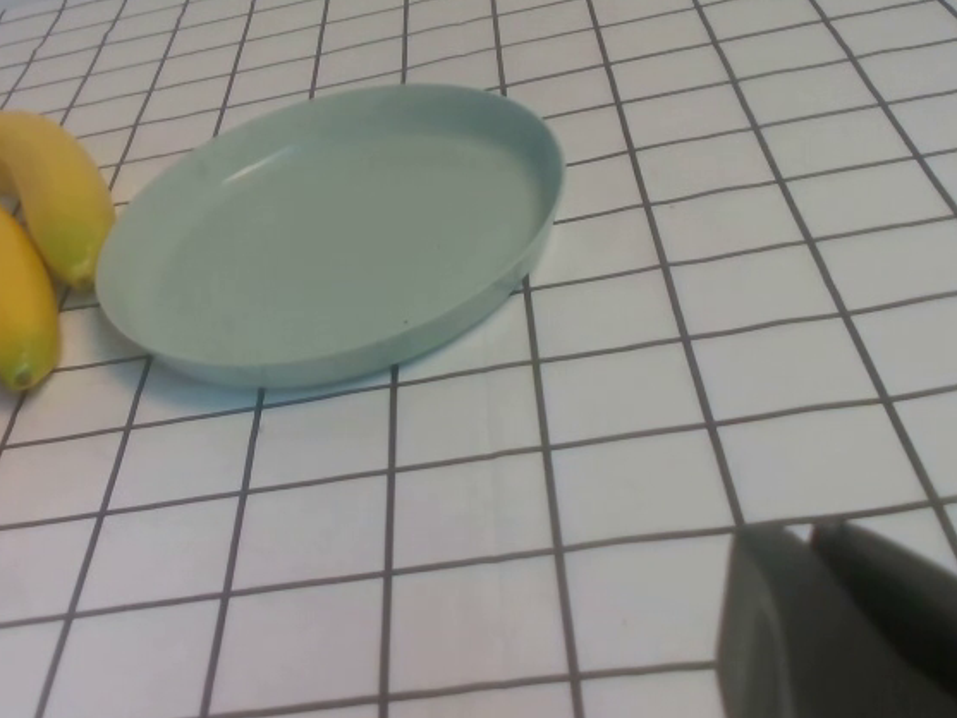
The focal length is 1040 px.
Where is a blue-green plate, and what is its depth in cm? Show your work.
Position in the image: (332, 239)
Opposite edges: (106, 314), (561, 163)
Span in the image = √((561 − 106)² + (314 − 163)²) = 479 px
True span ≈ 18.9 cm
Depth = focal length × true span / span in the image = 1040 × 18.9 / 479 = 41.0 cm
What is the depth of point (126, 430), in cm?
37.9
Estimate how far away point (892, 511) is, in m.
0.279
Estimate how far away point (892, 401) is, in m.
0.310
